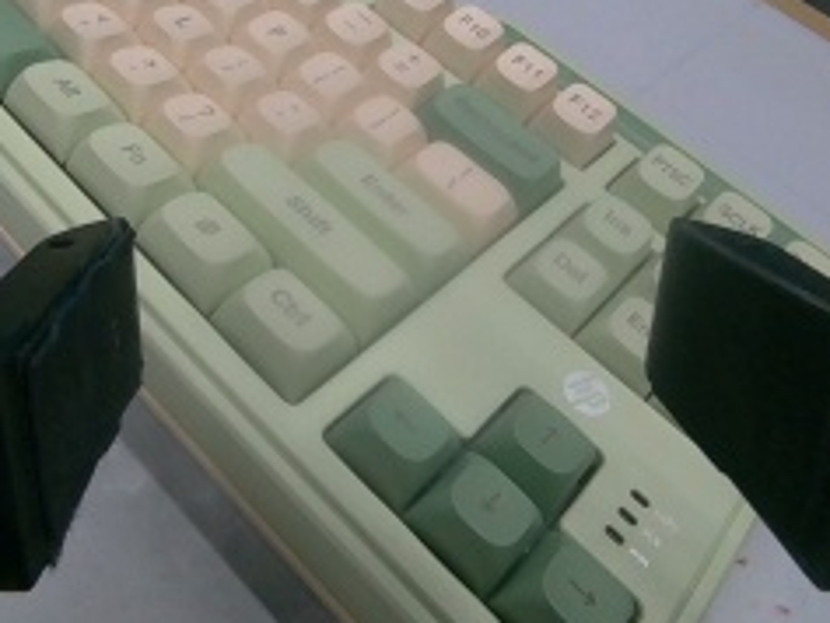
larger camera distance the Ctrl key @ (278, 323) or the pale green keyboard: the pale green keyboard
the Ctrl key @ (278, 323) width: 0.022 meters
